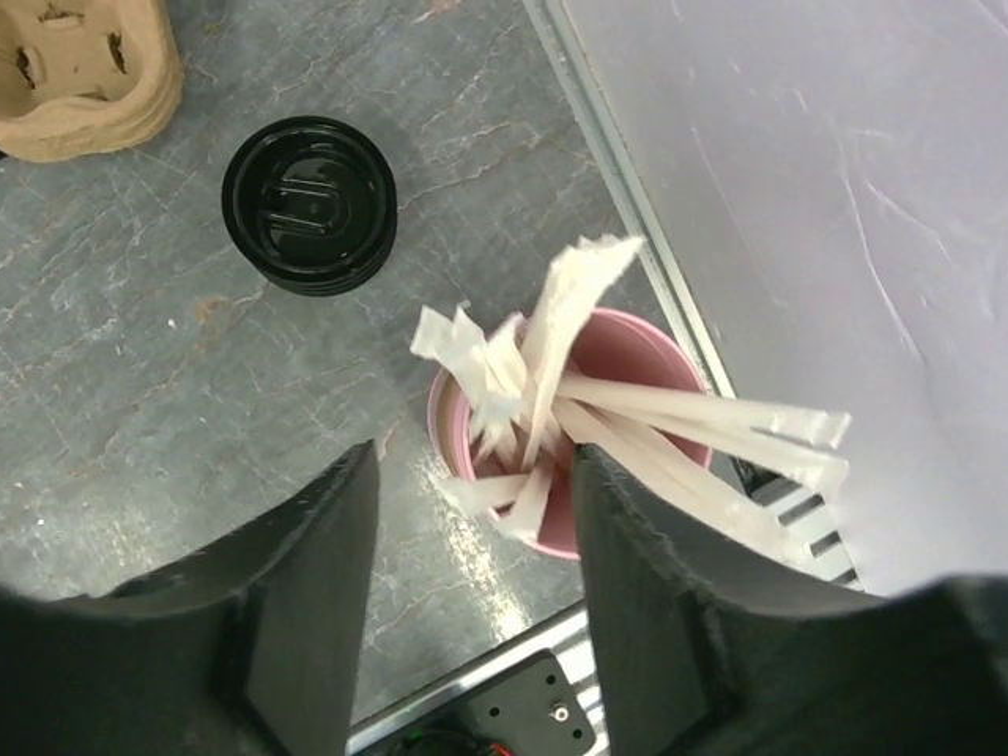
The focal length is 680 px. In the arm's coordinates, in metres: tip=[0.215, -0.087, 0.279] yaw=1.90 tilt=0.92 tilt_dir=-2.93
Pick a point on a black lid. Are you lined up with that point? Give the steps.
Black lid: pixel (306, 189)
Spot straight below the gripper: (407, 417)
Error right in the picture: about -0.058 m
Error up in the picture: about 0.124 m
Picture right, in the arm's axes = (cos(yaw), sin(yaw)) = (cos(1.90), sin(1.90)) = (-0.323, 0.946)
Picture up, in the arm's axes = (-sin(yaw), cos(yaw)) = (-0.946, -0.323)
Move = error right * picture right + error up * picture up = -0.058 * (-0.323, 0.946) + 0.124 * (-0.946, -0.323) = (-0.099, -0.095) m
Goal = tip + move = (0.215, -0.087) + (-0.099, -0.095) = (0.116, -0.182) m
Distance to move = sqrt((-0.099)^2 + (-0.095)^2) = 0.137 m
Lined up (within 0.02 m)? 0.137 >= 0.02, so no
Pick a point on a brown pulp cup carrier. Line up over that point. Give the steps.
Brown pulp cup carrier: pixel (51, 74)
Spot straight below the gripper: (407, 417)
Error right in the picture: about -0.190 m
Error up in the picture: about 0.181 m
Picture right, in the arm's axes = (cos(yaw), sin(yaw)) = (cos(1.90), sin(1.90)) = (-0.323, 0.946)
Picture up, in the arm's axes = (-sin(yaw), cos(yaw)) = (-0.946, -0.323)
Move = error right * picture right + error up * picture up = -0.190 * (-0.323, 0.946) + 0.181 * (-0.946, -0.323) = (-0.110, -0.238) m
Goal = tip + move = (0.215, -0.087) + (-0.110, -0.238) = (0.105, -0.325) m
Distance to move = sqrt((-0.110)^2 + (-0.238)^2) = 0.262 m
Lined up to begin with (within 0.02 m)? 0.262 >= 0.02, so no
